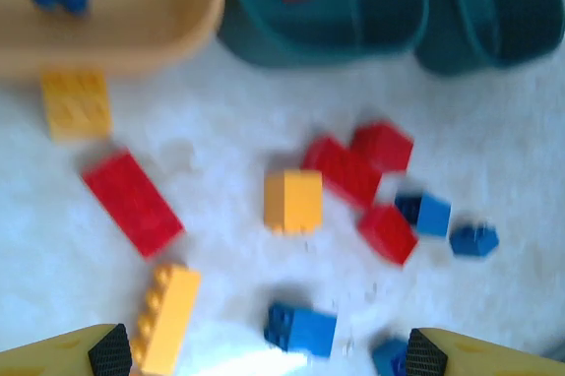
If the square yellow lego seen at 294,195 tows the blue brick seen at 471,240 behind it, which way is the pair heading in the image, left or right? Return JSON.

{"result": "left"}

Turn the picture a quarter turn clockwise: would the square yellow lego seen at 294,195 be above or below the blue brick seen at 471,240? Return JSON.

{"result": "above"}

